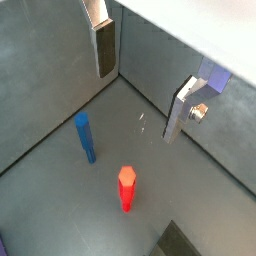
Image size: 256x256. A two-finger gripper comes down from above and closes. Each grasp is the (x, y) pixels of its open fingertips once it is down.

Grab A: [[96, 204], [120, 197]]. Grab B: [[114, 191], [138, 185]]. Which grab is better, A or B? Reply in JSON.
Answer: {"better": "B", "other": "finger_hits_object"}

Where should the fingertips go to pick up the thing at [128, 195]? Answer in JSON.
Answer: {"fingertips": [[111, 187], [141, 189]]}

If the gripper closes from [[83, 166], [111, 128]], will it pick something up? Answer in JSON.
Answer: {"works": false, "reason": "misses"}

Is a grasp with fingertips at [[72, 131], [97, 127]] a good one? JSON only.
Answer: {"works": true}

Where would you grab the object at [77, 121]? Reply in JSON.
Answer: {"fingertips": [[72, 139], [96, 129]]}

